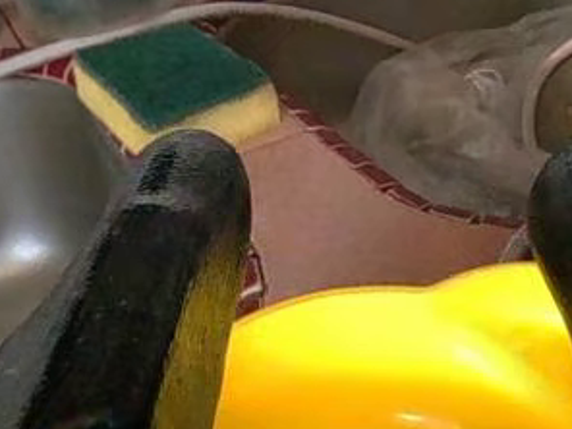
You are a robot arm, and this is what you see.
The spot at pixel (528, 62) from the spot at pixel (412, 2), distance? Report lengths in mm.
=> Around 102 mm, point to point.
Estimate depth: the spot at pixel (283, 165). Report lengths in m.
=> Maybe 0.353 m.
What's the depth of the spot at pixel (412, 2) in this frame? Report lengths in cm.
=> 60.0 cm.
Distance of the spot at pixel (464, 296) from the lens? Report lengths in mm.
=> I'd say 190 mm.
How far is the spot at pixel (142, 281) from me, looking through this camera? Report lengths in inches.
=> Approximately 2.8 in.
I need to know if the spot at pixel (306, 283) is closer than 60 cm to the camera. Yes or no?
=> Yes.
